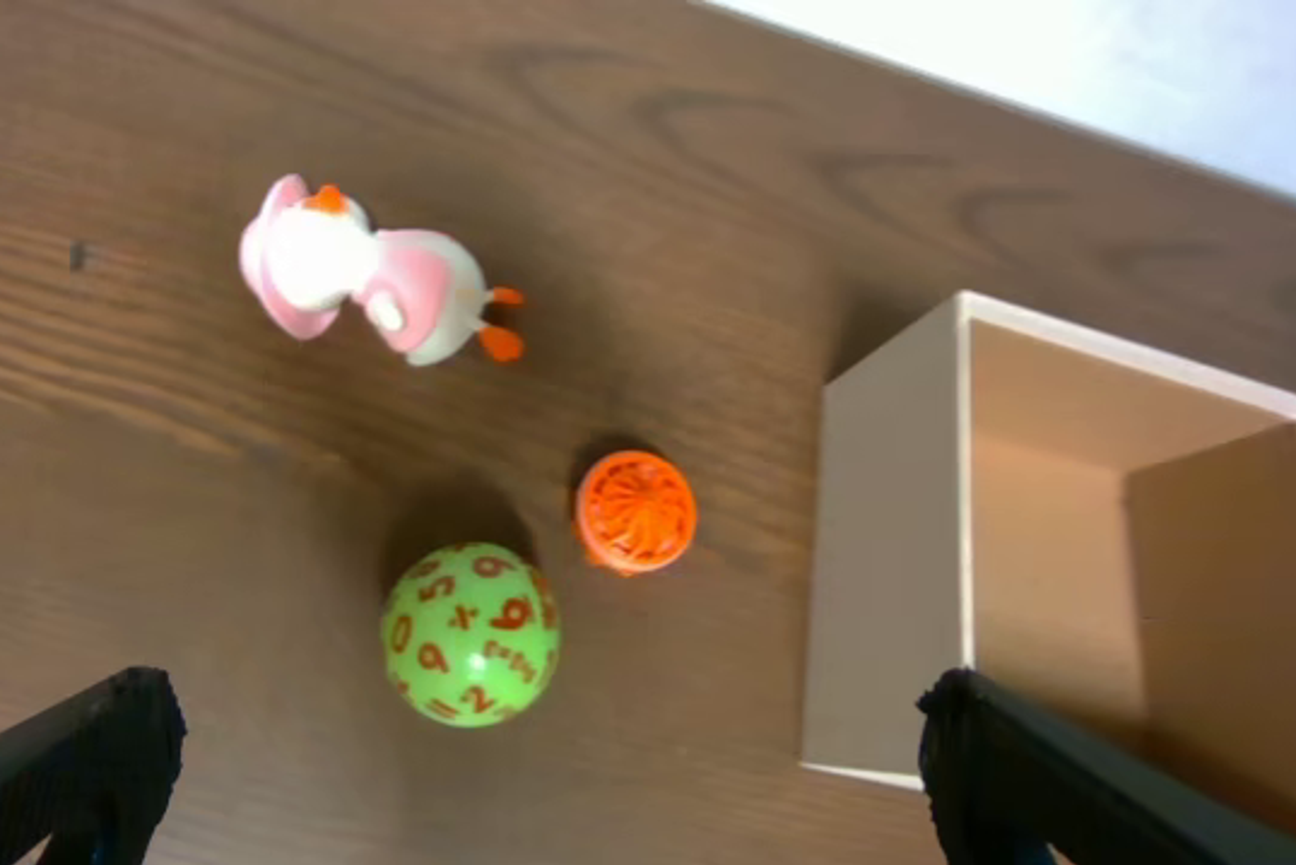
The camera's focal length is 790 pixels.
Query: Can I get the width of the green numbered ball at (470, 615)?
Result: 0.062 m
